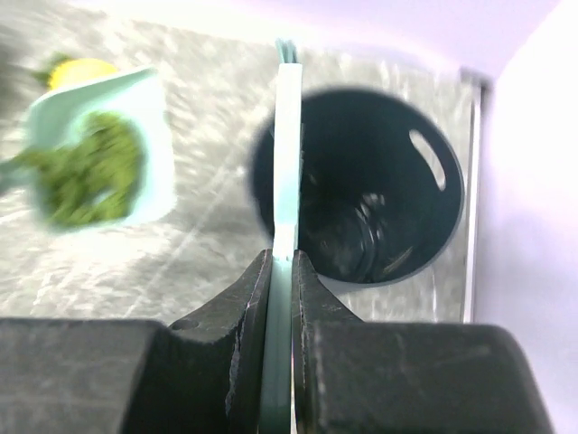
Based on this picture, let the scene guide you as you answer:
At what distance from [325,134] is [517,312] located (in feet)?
1.110

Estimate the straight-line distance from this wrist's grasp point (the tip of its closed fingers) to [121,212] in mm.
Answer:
225

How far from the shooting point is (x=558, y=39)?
493mm

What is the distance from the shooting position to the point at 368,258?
486 mm

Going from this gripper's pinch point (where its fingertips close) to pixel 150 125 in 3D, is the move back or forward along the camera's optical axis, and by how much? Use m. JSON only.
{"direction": "forward", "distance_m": 0.175}

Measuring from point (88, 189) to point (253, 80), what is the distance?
1.298 ft

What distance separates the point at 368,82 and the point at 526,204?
0.333 meters

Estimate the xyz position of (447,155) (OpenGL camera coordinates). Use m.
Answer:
(0.146, 0.057, -0.341)

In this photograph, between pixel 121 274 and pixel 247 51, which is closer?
pixel 121 274

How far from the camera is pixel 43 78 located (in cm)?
61.0

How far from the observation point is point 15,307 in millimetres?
495

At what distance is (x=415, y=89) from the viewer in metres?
0.643

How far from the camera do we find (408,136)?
374 mm

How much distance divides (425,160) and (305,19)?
1.374ft

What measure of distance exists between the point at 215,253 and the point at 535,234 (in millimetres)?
437

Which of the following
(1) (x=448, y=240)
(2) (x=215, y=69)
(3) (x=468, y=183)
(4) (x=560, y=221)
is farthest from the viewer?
(2) (x=215, y=69)

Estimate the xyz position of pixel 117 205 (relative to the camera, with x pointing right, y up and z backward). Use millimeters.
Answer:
(-158, 8, -314)

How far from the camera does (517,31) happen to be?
55.9cm

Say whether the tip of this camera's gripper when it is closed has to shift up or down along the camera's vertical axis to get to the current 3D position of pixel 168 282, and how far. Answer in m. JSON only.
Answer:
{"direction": "down", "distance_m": 0.079}

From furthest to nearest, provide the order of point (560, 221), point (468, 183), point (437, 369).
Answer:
1. point (468, 183)
2. point (560, 221)
3. point (437, 369)

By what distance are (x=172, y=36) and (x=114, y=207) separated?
0.482 metres

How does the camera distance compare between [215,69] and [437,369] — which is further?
[215,69]

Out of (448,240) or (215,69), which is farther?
(215,69)

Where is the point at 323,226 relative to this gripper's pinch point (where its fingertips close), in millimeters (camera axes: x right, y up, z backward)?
(45, 2, -358)

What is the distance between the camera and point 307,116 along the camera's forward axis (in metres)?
0.364

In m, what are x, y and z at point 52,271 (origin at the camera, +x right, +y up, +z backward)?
(-0.355, -0.083, -0.513)

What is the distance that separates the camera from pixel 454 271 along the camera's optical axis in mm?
536
